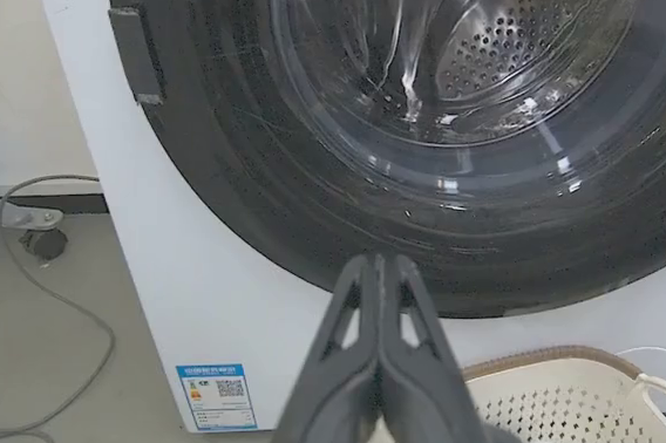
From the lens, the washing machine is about 464 mm away.
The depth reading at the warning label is 606 mm.
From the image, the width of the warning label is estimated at 68 mm.
